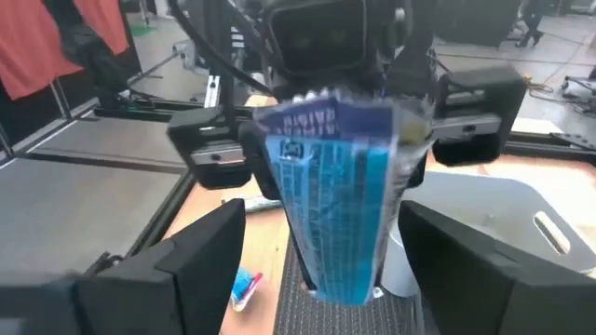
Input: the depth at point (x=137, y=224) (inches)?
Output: 59.9
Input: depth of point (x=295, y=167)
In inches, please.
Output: 3.0
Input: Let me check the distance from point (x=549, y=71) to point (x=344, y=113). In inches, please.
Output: 188.7
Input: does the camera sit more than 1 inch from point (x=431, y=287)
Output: Yes.
